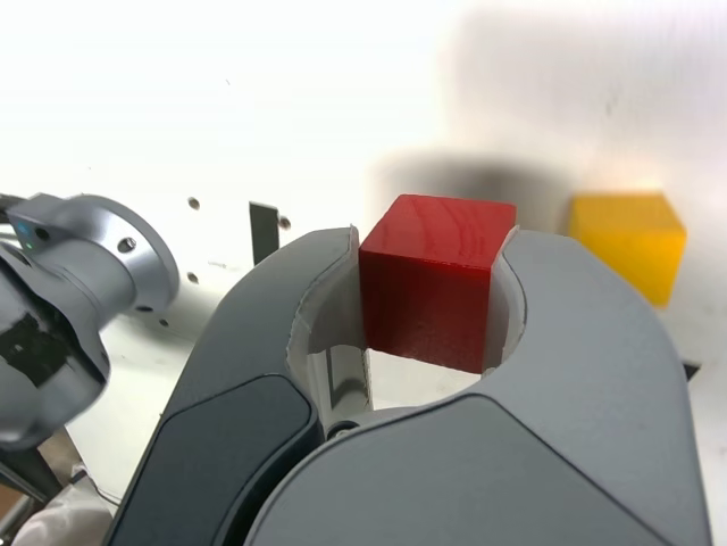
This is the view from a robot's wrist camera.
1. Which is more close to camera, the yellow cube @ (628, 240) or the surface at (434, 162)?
the yellow cube @ (628, 240)
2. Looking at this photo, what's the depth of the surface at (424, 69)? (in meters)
approximately 0.209m
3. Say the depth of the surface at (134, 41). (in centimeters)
approximately 23.8cm
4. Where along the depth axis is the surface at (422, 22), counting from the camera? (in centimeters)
approximately 19.7cm
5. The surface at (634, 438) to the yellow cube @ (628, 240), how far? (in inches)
approximately 6.3in
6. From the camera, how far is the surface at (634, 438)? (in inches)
approximately 2.2in
